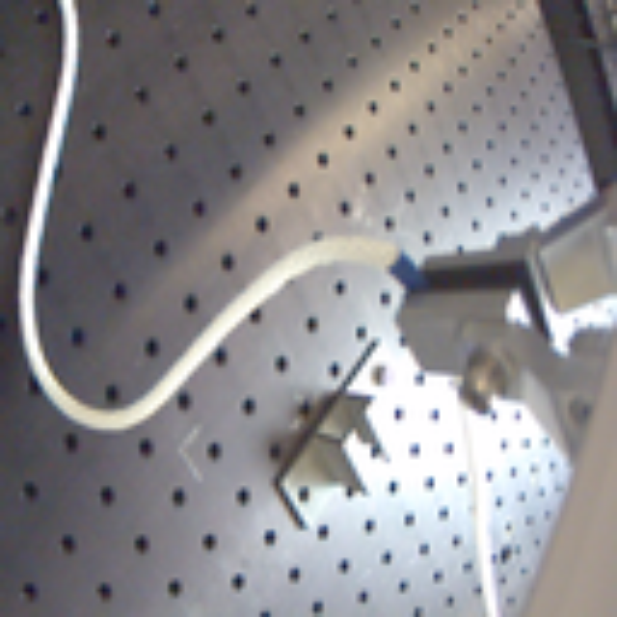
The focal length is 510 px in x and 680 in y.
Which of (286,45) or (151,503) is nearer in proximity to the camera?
(151,503)

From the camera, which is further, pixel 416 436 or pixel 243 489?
pixel 416 436

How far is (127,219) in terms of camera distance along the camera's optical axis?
221mm

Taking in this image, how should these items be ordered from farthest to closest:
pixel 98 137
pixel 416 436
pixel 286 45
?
pixel 416 436 → pixel 286 45 → pixel 98 137

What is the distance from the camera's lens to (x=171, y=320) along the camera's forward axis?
9.02 inches

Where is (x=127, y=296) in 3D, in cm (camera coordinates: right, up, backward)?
(-8.5, 0.5, -22.1)

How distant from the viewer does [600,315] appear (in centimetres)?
46.0

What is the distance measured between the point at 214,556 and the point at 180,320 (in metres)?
0.091

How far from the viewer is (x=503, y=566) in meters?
0.382

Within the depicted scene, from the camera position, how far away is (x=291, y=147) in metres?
0.270

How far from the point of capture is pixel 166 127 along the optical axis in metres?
0.231

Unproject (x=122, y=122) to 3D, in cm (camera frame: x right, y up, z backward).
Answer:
(-8.8, 6.6, -21.9)

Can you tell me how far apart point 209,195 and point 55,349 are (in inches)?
3.65

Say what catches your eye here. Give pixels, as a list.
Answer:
- cable [243,301]

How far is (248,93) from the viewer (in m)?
0.255

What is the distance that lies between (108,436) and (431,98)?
0.856 ft

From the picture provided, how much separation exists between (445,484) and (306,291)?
153 mm

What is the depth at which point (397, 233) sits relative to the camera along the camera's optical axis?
12.24 inches
